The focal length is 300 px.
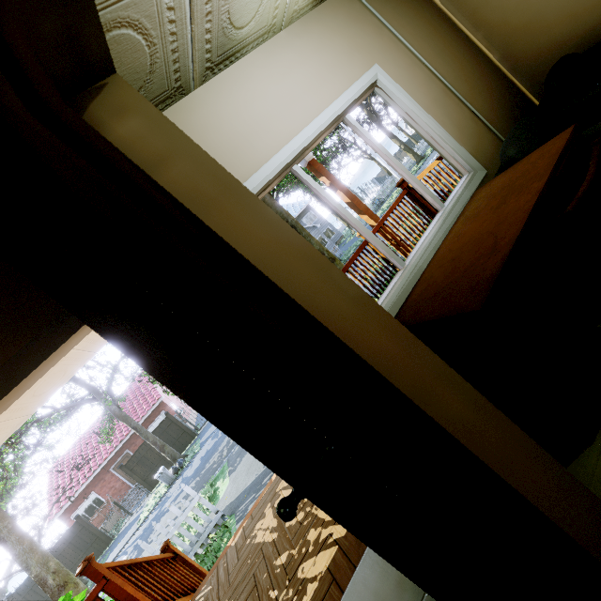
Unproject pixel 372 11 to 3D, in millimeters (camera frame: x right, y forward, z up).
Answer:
(674, 2818, 2708)

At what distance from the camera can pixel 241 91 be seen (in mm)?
2211

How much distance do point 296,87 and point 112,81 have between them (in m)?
2.03

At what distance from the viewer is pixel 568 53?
2.68 m

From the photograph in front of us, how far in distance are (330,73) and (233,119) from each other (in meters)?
1.01

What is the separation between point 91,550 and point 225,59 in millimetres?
25003

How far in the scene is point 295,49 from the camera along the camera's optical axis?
245 centimetres

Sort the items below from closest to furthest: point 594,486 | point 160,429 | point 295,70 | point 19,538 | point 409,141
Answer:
1. point 594,486
2. point 295,70
3. point 19,538
4. point 160,429
5. point 409,141

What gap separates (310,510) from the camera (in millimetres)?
2611

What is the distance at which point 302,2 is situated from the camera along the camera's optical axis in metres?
2.41

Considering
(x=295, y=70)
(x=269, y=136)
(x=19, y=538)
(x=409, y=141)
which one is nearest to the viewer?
(x=269, y=136)

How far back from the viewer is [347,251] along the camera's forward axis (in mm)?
24469

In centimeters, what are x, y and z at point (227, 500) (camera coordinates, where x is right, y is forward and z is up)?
(-171, 707, -471)

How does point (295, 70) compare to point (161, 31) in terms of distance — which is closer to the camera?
point (161, 31)

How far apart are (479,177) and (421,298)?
5.78ft

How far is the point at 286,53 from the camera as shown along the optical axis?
241 cm

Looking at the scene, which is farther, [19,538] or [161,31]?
[19,538]

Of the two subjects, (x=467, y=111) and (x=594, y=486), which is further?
(x=467, y=111)

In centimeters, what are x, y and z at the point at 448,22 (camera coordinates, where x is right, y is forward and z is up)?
(154, 314, 291)

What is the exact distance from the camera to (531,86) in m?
3.23

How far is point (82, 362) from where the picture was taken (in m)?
4.01

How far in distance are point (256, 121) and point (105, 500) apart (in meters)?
29.6

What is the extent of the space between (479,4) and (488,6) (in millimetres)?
93
